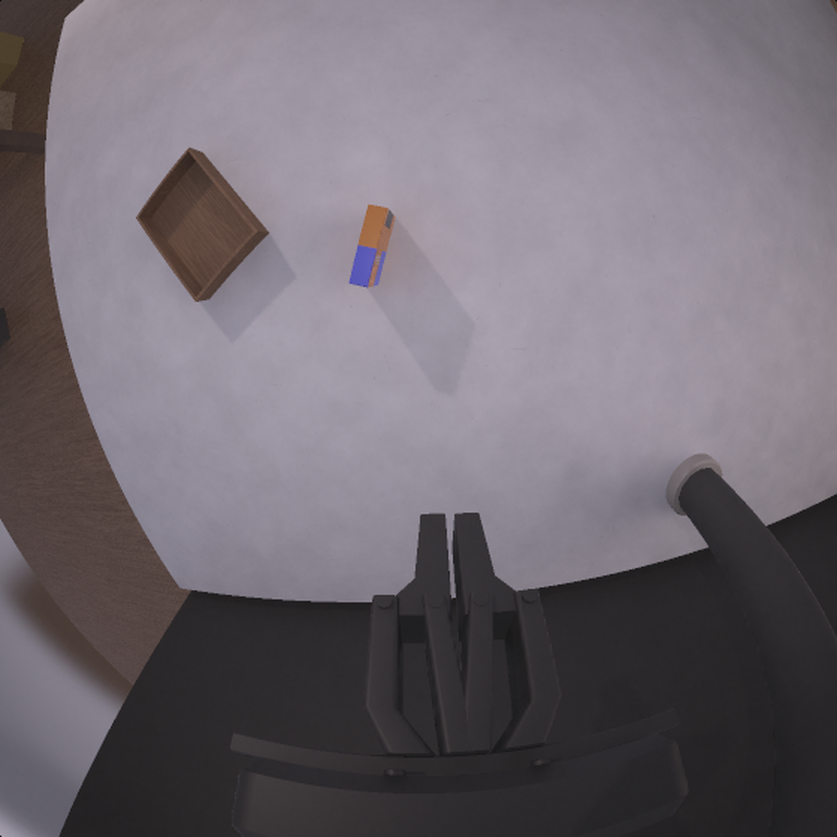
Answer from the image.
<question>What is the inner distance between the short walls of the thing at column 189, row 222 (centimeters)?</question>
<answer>13.5 cm</answer>
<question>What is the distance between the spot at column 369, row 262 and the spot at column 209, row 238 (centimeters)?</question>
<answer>20.1 cm</answer>
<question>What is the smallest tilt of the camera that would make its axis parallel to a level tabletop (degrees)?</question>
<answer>67 deg</answer>
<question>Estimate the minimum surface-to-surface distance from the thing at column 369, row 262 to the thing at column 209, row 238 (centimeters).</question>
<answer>10.9 cm</answer>
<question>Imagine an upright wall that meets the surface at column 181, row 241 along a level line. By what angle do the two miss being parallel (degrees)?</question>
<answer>90 deg</answer>
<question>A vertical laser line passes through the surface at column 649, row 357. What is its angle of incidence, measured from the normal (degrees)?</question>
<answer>0 deg</answer>
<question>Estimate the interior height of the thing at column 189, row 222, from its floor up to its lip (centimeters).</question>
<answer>2.3 cm</answer>
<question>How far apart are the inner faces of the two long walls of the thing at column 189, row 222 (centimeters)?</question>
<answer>9.6 cm</answer>
